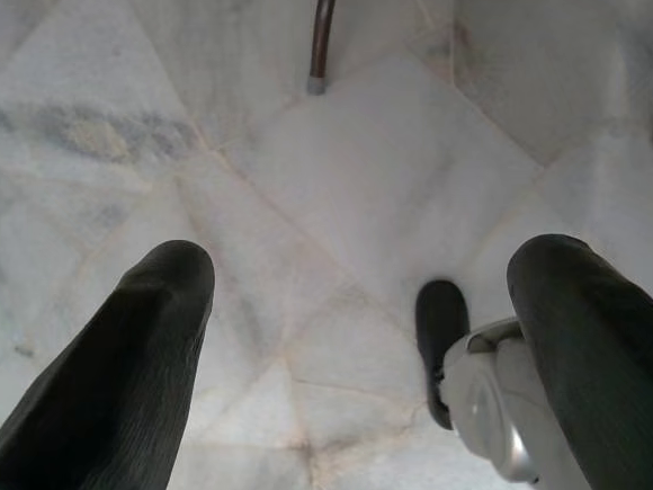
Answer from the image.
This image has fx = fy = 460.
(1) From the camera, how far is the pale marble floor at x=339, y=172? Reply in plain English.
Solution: 61.2 cm or so.
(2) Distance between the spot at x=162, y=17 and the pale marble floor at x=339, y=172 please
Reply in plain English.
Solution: I get 34.0 cm.
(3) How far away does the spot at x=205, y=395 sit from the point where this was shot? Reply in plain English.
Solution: The camera is 63.5 cm from the spot at x=205, y=395.
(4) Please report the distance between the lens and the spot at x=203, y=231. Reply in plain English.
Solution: Approximately 63.5 cm.
